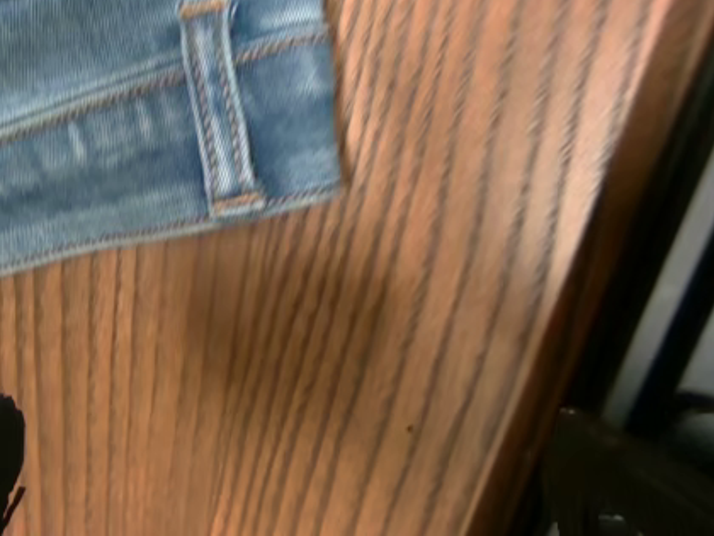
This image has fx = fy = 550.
In the gripper's camera frame: up or down to point at the jeans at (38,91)?
=> up
What's the distance from my viewpoint to the jeans? Give it in cm. Leave out the unit.
=> 13.6
How far must I translate sideways so my jaws align with the jeans? Give it in cm. Leave out the unit. Positive means left.
=> 6.1
